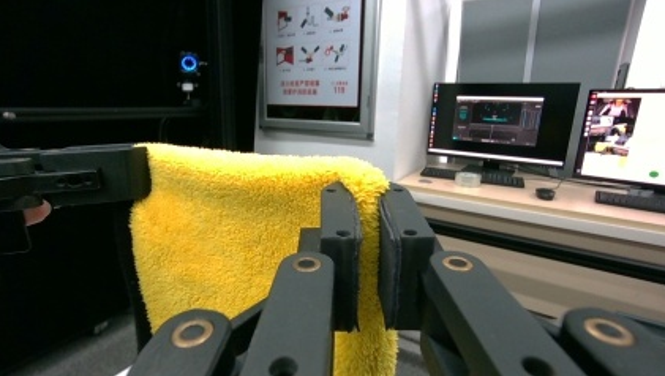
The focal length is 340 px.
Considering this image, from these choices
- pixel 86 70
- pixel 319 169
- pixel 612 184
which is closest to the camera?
pixel 319 169

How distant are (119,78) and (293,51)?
0.726 m

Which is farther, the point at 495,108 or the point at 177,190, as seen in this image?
the point at 495,108

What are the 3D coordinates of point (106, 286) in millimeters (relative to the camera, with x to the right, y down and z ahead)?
(-1052, 461, 1587)

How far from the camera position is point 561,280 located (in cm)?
123.1

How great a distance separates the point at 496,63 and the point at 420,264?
6.425 ft

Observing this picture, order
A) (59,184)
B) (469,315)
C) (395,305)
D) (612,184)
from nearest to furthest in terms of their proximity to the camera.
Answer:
(469,315) → (395,305) → (59,184) → (612,184)

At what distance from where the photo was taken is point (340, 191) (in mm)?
108

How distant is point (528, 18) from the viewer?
63.61 inches

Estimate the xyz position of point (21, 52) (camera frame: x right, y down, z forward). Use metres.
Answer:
(-0.946, -0.411, 1.039)

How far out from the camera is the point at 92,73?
3.939 ft

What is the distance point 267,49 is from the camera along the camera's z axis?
5.458 ft

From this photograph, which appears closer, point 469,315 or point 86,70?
point 469,315

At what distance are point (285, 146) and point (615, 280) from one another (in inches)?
56.01

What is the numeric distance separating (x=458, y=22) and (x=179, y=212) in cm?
200.0

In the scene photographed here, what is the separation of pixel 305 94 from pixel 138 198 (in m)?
1.505

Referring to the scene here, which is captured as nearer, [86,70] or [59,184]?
[59,184]

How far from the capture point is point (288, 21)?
1570 millimetres

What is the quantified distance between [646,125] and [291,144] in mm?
1439

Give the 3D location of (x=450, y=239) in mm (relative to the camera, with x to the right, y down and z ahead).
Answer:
(495, 215, 1433)

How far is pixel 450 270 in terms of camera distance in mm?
68

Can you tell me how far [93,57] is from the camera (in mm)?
1197

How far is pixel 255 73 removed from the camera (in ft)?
4.647
